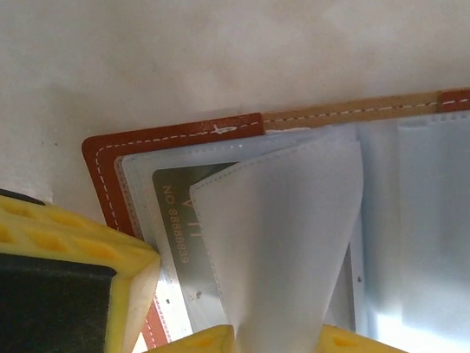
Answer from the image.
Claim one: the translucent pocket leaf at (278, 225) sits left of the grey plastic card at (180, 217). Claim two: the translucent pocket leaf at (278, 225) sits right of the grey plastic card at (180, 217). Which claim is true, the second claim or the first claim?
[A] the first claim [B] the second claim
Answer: B
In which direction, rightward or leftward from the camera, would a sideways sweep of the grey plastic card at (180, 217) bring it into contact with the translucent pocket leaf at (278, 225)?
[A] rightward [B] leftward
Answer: A
